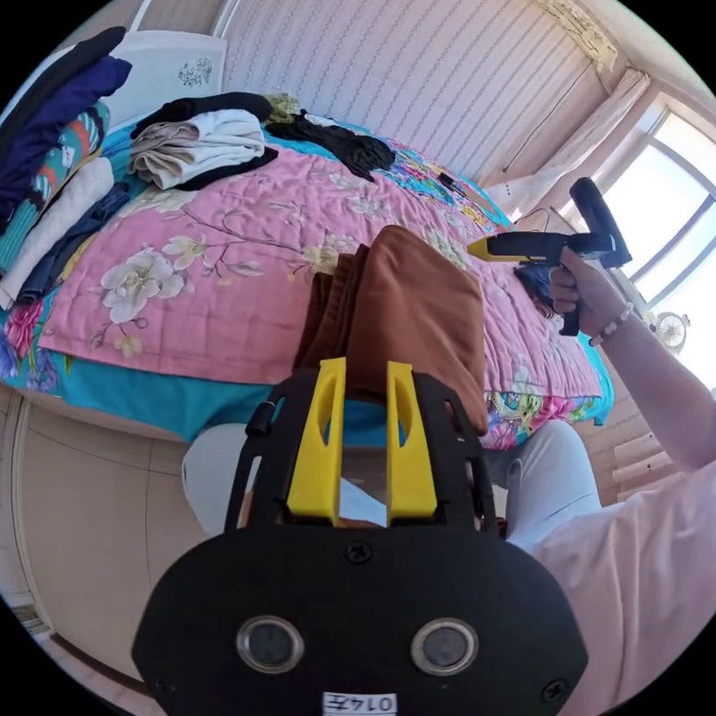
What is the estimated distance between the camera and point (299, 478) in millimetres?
68

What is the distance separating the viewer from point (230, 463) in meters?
0.24

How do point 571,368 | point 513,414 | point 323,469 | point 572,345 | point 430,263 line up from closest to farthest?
point 323,469
point 430,263
point 513,414
point 571,368
point 572,345

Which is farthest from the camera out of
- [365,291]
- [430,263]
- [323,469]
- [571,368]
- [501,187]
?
[501,187]

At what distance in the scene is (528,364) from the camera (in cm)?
51.4

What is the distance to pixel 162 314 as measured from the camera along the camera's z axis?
0.25 metres

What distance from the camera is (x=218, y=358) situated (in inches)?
10.80

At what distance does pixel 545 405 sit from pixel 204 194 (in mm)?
946

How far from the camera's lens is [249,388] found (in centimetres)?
28.6

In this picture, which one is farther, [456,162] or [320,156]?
[456,162]

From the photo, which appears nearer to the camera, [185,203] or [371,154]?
[185,203]

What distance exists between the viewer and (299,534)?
4.9cm

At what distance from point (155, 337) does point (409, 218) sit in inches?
27.63

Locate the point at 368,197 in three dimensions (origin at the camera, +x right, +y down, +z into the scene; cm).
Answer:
(2.6, -47.0, 63.6)

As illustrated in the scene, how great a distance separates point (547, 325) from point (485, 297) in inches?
14.60

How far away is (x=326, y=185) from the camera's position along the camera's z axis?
1.891 feet

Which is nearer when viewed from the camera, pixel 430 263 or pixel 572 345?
pixel 430 263

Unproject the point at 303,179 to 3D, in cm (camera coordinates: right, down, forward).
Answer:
(-15.0, -47.5, 55.0)

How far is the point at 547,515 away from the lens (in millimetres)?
279

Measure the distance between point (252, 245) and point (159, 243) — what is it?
155mm

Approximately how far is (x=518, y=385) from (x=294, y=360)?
47.3cm

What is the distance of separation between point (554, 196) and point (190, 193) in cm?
259.0

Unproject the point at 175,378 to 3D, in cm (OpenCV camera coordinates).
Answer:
(-22.4, 2.5, 25.4)
